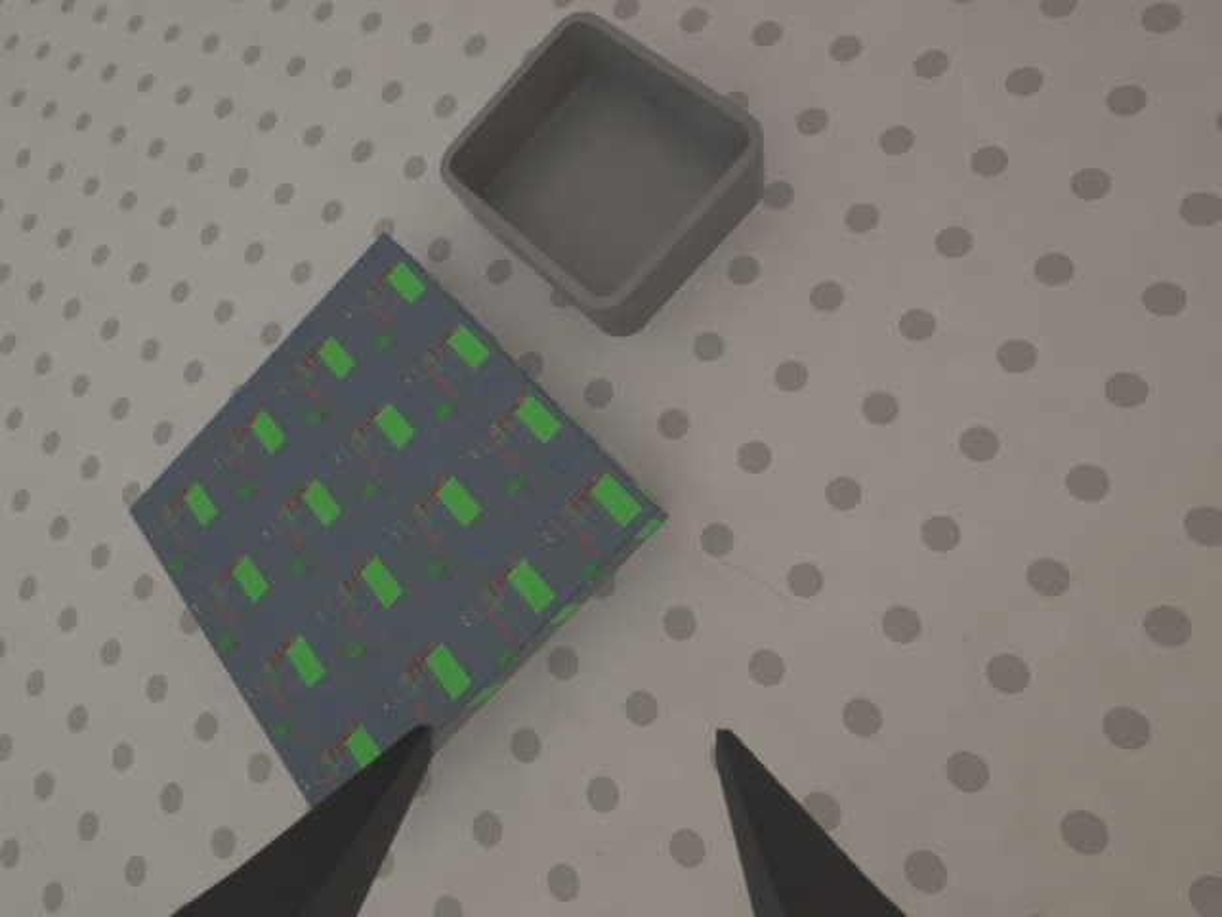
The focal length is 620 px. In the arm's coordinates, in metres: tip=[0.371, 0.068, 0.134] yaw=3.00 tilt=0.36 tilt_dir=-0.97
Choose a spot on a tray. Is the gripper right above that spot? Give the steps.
Tray: at (608, 170)
Where the gripper would land: (659, 670)
Error right in the picture ≈ -0.025 m
Error up in the picture ≈ 0.240 m
Picture right, in the arm's axes = (cos(yaw), sin(yaw)) = (cos(3.00), sin(3.00)) = (-0.990, 0.141)
Picture up, in the arm's axes = (-sin(yaw), cos(yaw)) = (-0.141, -0.990)
Move = error right · picture right + error up · picture up = -0.025 · (-0.990, 0.141) + 0.240 · (-0.141, -0.990) = (-0.009, -0.241) m
Goal = tip + move = (0.371, 0.068) + (-0.009, -0.241) = (0.362, -0.173) m
Distance to move = √((-0.009)² + (-0.241)²) = 0.241 m
Lined up (within 0.02 m)? 0.241 ≥ 0.02, so no
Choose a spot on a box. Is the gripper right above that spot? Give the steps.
Box: at (386, 522)
Where the gripper would land: (659, 670)
Error right in the picture ≈ -0.119 m
Error up in the picture ≈ 0.062 m
Picture right, in the arm's axes = (cos(yaw), sin(yaw)) = (cos(3.00), sin(3.00)) = (-0.990, 0.141)
Picture up, in the arm's axes = (-sin(yaw), cos(yaw)) = (-0.141, -0.990)
Move = error right · picture right + error up · picture up = -0.119 · (-0.990, 0.141) + 0.062 · (-0.141, -0.990) = (0.109, -0.078) m
Goal = tip + move = (0.371, 0.068) + (0.109, -0.078) = (0.480, -0.010) m
Distance to move = √(0.109² + (-0.078)²) = 0.134 m
Lined up (within 0.02 m)? 0.134 ≥ 0.02, so no
